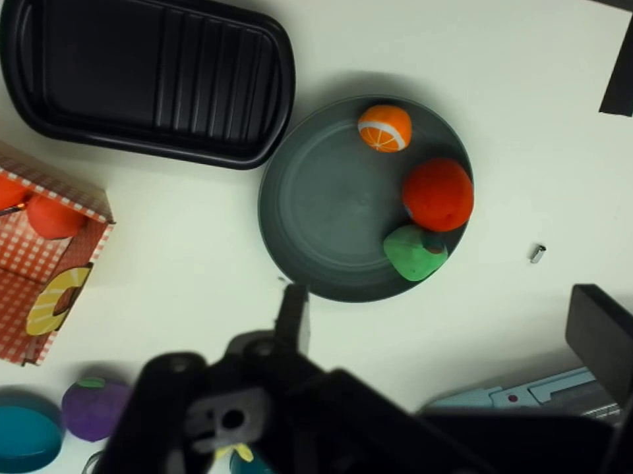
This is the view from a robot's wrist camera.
how much further back is the round dark grey plate at column 328, row 197 compared to the black rectangular tray at column 105, row 60
(in centimeters) Reply in plain English.

The camera's distance to the round dark grey plate at column 328, row 197 is greater than its distance to the black rectangular tray at column 105, row 60 by 9.0 centimetres.

How far off is the green toy at column 410, row 253 from whoever took this picture (centimeters)? Reply in plain English.

The z-distance from the camera to the green toy at column 410, row 253 is 53.8 centimetres.

Which is nearer to the camera, would you say: the small orange plushy at column 384, row 128 or the white counter at column 196, row 282? Reply in plain English.

Comparing the small orange plushy at column 384, row 128 and the white counter at column 196, row 282, the smaller distance from the camera belongs to the small orange plushy.

So how far away from us is the larger red toy at column 438, row 193 in this picture (centimeters)? Reply in plain English.

By my estimate, the larger red toy at column 438, row 193 is 50.4 centimetres from the camera.

Which object, the surface at column 230, row 368 or the surface at column 196, row 81, has more distance to the camera? Reply in plain English.

Of the surface at column 230, row 368 and the surface at column 196, row 81, the more distant from the viewpoint is the surface at column 196, row 81.

Which is further off, the surface at column 68, row 147 or the surface at column 10, row 168? Reply in plain English.

Comparing the surface at column 68, row 147 with the surface at column 10, row 168, the object at greater depth is the surface at column 68, row 147.

